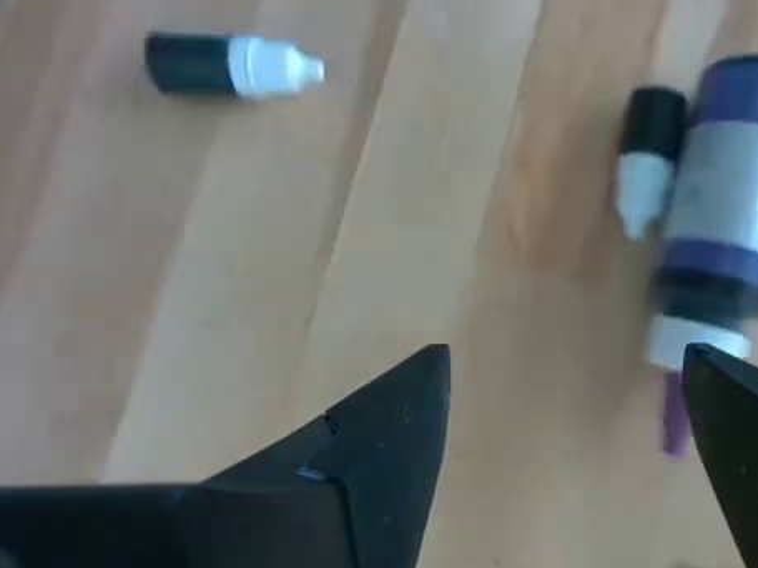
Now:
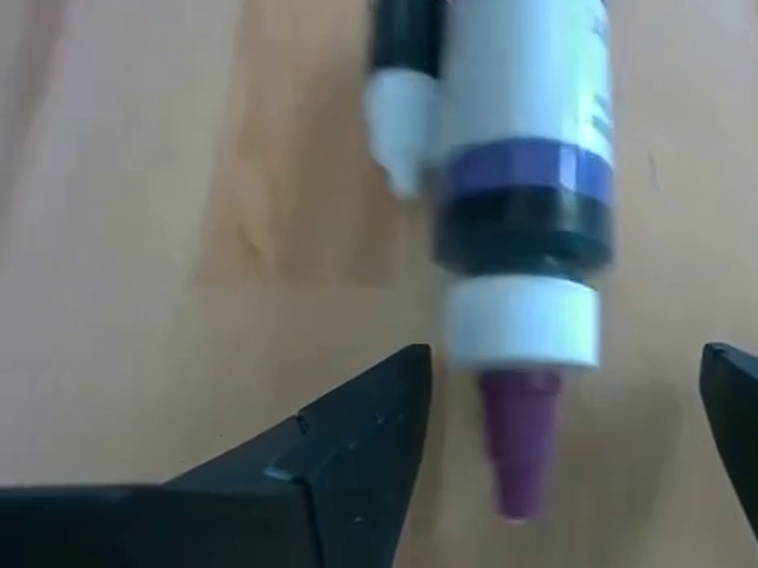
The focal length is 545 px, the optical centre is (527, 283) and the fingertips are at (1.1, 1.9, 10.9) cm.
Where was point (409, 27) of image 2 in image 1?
[661, 124]
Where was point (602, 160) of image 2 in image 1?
out of view
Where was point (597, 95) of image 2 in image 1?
out of view
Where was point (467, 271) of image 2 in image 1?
[670, 310]
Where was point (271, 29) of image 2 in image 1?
[549, 62]
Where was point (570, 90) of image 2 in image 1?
out of view
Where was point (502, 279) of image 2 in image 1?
[696, 324]
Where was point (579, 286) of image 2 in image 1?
[738, 336]
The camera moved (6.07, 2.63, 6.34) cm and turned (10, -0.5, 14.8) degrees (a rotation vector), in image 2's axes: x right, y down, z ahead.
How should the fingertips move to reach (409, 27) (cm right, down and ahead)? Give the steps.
Same point in image 1: (661, 124)
Lens distortion: small
With the camera's turn undone = (661, 124) rotated by (-10, 0.5, -14.8) degrees = (629, 194)
Disparity in x = 629 - 409 = 220 px
Pixels from centre = 629 - 527 = 102 px
Depth = (focal length * move right - pixels from centre * move ahead) / disparity = (545 * 6.07 - 102 * 6.34) / 220 = (3308.15 - 646.68) / 220 = 2661.47 / 220 = 12.1 cm
Right of the camera = (x - centre x) * depth / focal length = (409 - 527) * 12.1 / 545 = -2.6 cm
Down from the camera = (y - centre y) * depth / focal length = (27 - 283) * 12.1 / 545 = -5.7 cm
From the fingertips = (right, down, depth) - fingertips = (-2.6, -5.7, 12.1) - (1.1, 1.9, 10.9) = (-3.7, -7.6, 1.2) cm
Between the fingers? no
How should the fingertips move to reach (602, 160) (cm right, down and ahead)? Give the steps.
Same point in image 1: out of view, so can't triangulate
Depth: about 9.9 cm
Right of the camera = (x - centre x) * depth / focal length = (602 - 527) * 9.9 / 545 = 1.4 cm
Down from the camera = (y - centre y) * depth / focal length = (160 - 283) * 9.9 / 545 = -2.2 cm
From the fingertips = (right, down, depth) - fingertips = (1.4, -2.2, 9.9) - (1.1, 1.9, 10.9) = (0.3, -4.1, -1.0) cm
Between the fingers? no
